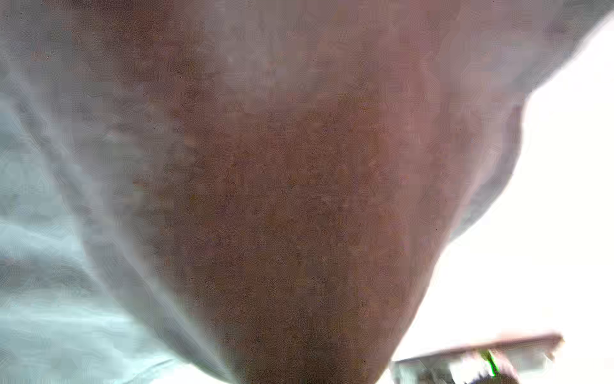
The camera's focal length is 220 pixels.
Of pixel (510,159) and pixel (455,314), which sits deeper in the scene? -> pixel (455,314)
Camera distance of pixel (531,45)? No need to be exact. -> 104 millimeters
Out of pixel (548,54) and pixel (497,284), which is closer in? -> pixel (548,54)
Depth to pixel (343,332), please. No need to be exact. -> 106 millimeters
What's the depth to pixel (496,51)? No need to be exact. -> 105 millimeters
Work out how far pixel (497,284) is from pixel (496,51). No need to be exact. -> 195 millimeters
How much distance lies between pixel (343,332) and pixel (548,54), point to point? No need to be exact. -> 162 millimeters
